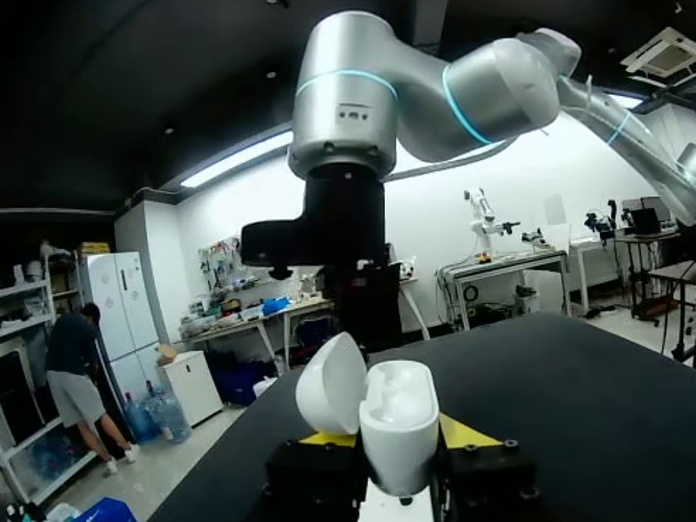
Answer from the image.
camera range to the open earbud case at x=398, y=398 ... 0.1 meters
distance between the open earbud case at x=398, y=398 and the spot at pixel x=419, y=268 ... 2.9 meters
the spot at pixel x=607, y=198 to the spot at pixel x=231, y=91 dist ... 4.4 meters
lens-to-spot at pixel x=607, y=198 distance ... 2.5 meters
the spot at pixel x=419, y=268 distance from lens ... 3.0 meters
